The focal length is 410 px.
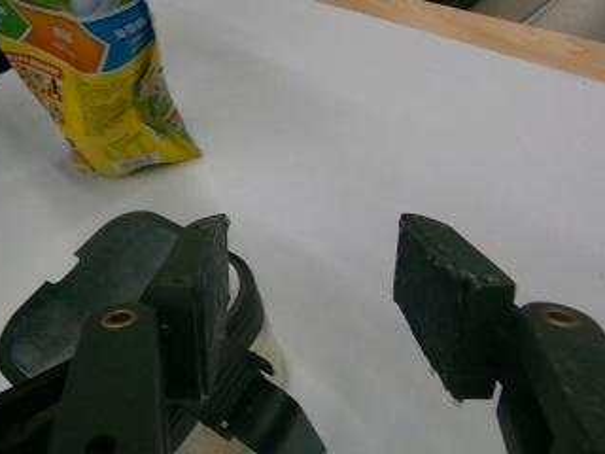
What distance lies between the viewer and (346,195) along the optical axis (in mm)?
268

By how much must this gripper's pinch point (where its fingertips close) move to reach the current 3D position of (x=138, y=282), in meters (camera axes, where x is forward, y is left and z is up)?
(0.024, 0.059, -0.013)

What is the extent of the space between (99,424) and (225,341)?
0.182 feet

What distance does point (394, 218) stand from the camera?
25.1 centimetres

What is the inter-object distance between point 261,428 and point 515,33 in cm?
42.0

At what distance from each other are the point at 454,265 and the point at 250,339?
0.079 meters

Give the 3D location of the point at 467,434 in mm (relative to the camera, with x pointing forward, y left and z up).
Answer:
(176, -69, -87)

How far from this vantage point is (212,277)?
85mm

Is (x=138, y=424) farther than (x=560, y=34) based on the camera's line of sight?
No

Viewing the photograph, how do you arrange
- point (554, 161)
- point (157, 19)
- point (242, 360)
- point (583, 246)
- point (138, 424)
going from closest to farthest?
point (138, 424) < point (242, 360) < point (583, 246) < point (554, 161) < point (157, 19)

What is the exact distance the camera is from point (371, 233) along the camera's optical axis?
247mm

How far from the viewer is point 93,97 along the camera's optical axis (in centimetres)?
23.1

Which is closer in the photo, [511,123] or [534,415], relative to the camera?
[534,415]

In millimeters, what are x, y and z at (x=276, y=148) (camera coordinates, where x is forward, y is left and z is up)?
(306, 19, 58)

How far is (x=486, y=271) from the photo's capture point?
0.077 m

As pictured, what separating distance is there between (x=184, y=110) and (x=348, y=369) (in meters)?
0.260

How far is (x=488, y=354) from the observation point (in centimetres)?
7.7

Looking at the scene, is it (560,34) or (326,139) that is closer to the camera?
(326,139)

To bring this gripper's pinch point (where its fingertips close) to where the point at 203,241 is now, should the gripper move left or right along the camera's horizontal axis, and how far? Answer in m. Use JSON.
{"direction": "left", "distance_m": 0.025}

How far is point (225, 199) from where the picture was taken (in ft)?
0.919

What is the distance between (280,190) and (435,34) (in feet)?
0.716

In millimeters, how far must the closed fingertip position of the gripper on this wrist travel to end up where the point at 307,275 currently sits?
124

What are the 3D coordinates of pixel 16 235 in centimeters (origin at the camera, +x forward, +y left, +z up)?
(28.4, 20.7, -0.6)

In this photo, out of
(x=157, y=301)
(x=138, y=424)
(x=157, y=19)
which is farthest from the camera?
(x=157, y=19)

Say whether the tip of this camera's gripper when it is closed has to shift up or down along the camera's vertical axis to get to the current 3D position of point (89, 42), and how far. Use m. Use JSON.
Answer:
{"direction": "up", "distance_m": 0.103}

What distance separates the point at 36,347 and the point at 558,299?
0.227 metres

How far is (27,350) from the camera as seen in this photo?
5.18 inches
